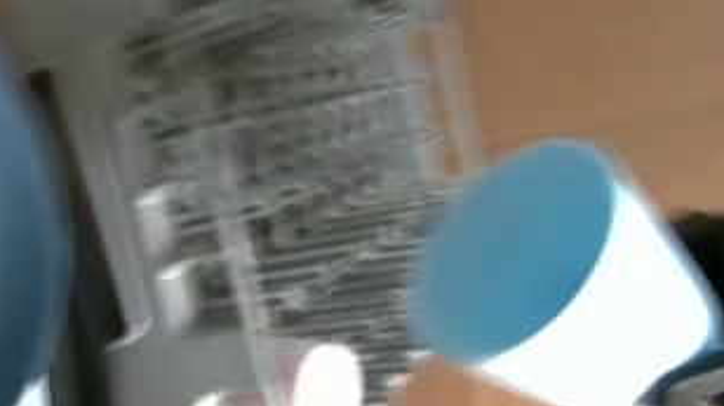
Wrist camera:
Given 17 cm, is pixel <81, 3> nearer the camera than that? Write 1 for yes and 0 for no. 0
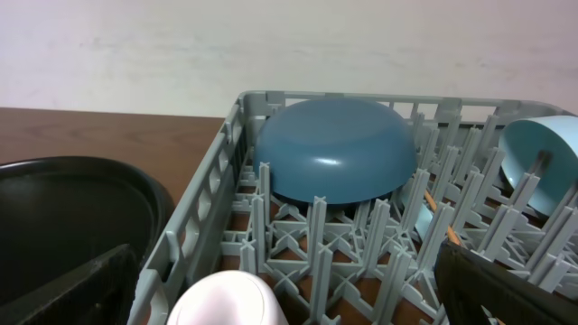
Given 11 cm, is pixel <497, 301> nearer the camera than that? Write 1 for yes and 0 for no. 1
